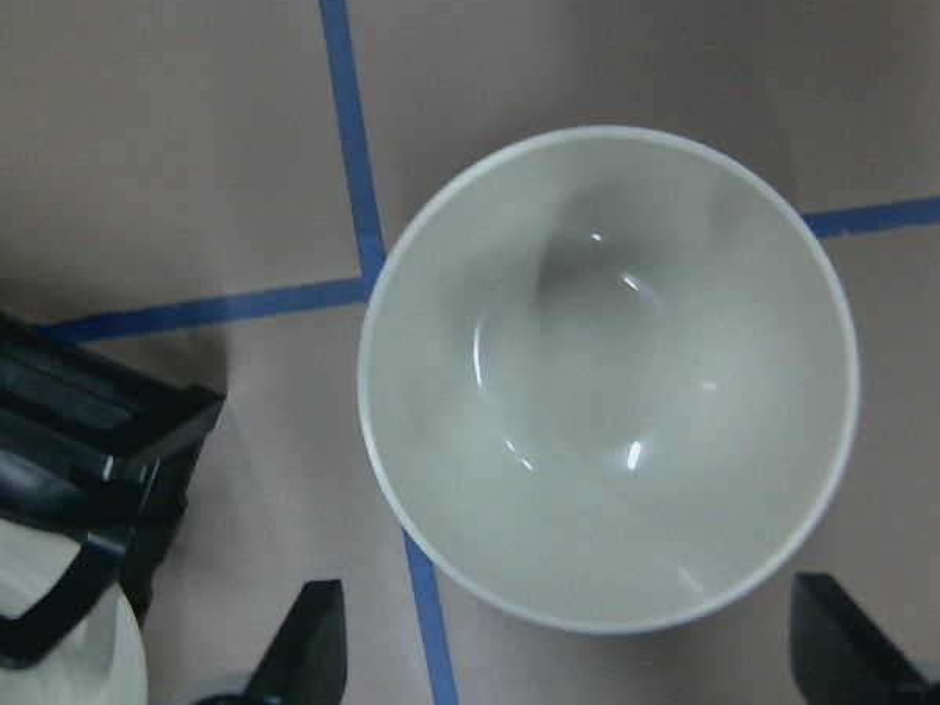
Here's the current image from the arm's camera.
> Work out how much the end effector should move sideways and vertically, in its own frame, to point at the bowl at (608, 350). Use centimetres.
right: 2.7 centimetres, up: 3.5 centimetres
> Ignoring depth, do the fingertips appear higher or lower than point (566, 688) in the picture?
higher
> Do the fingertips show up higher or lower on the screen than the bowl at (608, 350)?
lower
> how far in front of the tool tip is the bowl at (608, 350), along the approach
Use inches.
roughly 5.2 inches
